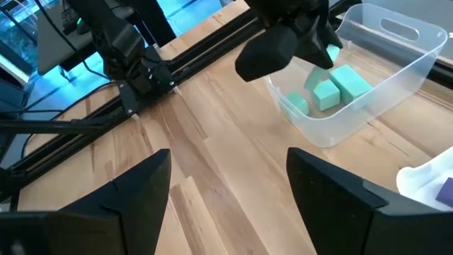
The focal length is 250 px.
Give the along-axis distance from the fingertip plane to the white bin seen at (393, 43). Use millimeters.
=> about 310 mm
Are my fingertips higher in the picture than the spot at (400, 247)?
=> yep
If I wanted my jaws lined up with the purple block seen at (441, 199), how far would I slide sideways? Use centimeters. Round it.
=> 23 cm to the right
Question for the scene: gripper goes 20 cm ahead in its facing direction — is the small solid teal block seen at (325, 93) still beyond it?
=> yep
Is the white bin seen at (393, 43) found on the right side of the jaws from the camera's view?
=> yep
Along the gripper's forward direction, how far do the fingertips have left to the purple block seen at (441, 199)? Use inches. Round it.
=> about 5 in
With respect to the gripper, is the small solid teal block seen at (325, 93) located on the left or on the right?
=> right
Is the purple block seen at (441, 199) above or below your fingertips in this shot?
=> below
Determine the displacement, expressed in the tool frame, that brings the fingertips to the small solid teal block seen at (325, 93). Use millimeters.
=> 158 mm to the right, 43 mm down, 254 mm forward
